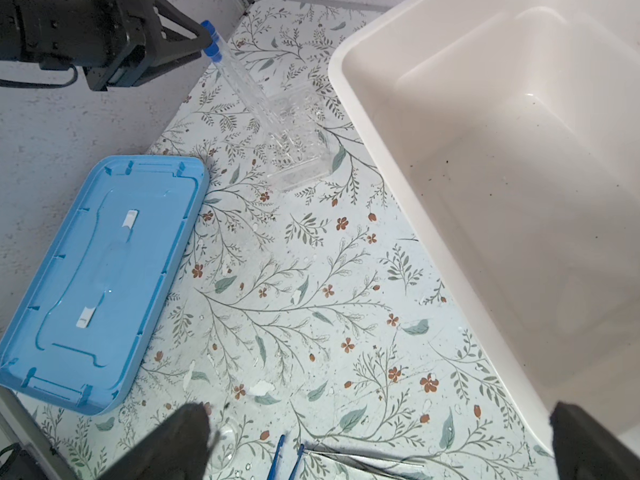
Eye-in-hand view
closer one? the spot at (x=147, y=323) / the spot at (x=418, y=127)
It's the spot at (x=418, y=127).
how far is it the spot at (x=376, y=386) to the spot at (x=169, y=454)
12.1 in or so.
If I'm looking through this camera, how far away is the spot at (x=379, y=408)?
Around 14.0 in.
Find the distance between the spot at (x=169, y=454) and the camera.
3.4 in.
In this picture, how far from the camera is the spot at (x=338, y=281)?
Depth: 16.6 in.
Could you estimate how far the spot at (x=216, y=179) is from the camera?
Maybe 22.3 in.
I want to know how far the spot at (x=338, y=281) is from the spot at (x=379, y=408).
Best guess: 5.2 in.
